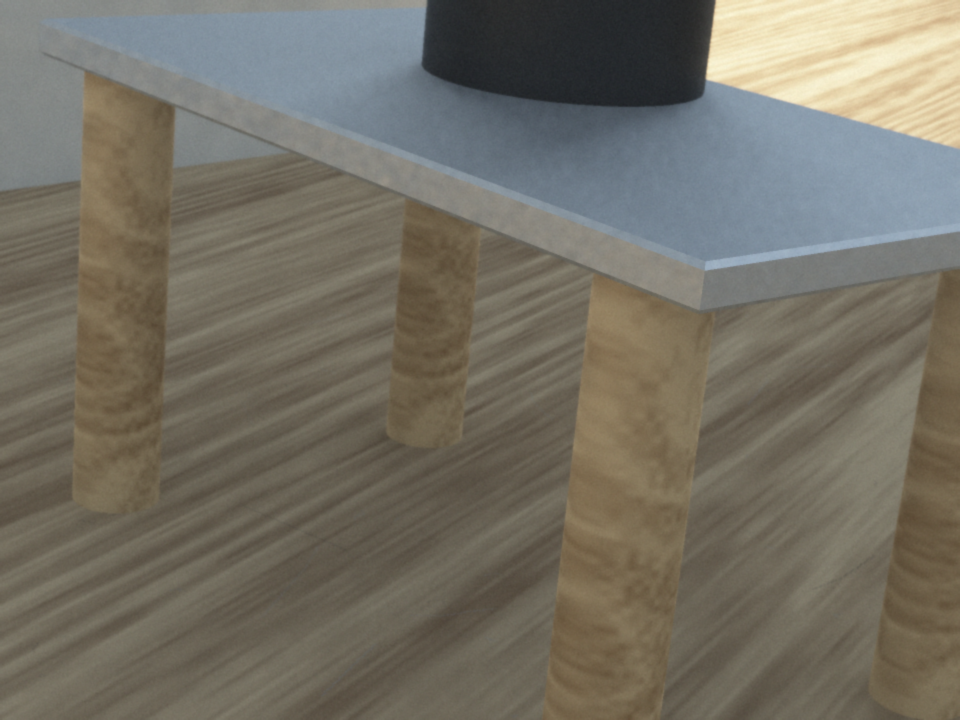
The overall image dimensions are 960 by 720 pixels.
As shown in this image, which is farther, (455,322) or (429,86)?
(455,322)

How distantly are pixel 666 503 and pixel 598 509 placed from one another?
11 mm

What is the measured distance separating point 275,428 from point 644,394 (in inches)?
8.47

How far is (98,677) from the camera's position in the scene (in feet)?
1.210

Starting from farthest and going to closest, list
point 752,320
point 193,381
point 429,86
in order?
point 752,320
point 193,381
point 429,86

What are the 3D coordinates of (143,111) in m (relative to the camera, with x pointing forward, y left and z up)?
(0.413, 0.071, 0.052)

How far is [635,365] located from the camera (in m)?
0.299

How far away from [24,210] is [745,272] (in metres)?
0.439

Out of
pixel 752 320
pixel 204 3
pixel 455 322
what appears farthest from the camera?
pixel 204 3

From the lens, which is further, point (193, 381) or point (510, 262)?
point (510, 262)

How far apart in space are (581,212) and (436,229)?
0.179 metres

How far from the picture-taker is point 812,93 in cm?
104.3

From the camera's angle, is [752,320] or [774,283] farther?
[752,320]

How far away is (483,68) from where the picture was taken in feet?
1.276

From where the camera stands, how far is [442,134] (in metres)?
0.348

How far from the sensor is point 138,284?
42.5 centimetres

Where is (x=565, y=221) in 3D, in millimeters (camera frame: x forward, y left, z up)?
(302, -13, 21)

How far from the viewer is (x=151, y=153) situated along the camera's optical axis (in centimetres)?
41.7

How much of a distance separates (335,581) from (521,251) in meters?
0.285

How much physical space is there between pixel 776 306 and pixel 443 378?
7.55 inches

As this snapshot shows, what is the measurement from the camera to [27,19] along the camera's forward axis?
687mm

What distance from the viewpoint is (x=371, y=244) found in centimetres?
67.6

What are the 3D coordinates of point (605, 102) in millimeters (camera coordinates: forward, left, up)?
(386, -25, 51)
